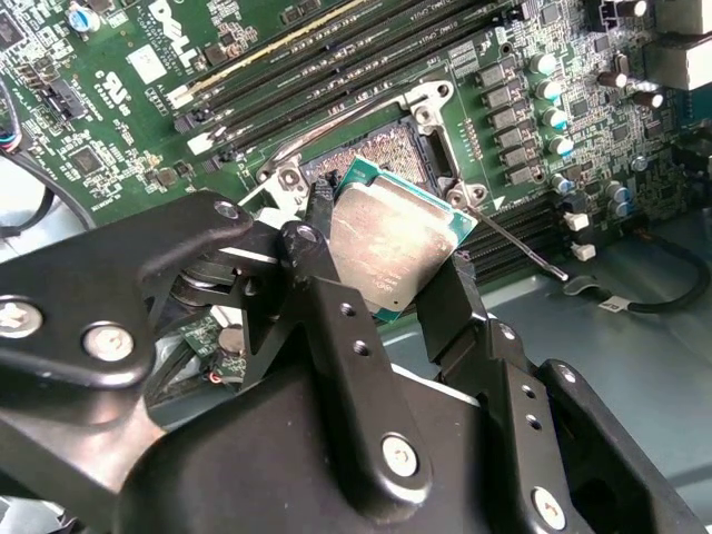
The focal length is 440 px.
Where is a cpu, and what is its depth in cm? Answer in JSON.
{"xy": [392, 246], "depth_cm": 14.4}
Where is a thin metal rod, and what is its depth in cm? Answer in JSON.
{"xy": [517, 245], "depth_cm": 23.9}
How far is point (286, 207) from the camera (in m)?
0.21
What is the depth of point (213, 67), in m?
0.19
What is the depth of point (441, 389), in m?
0.09
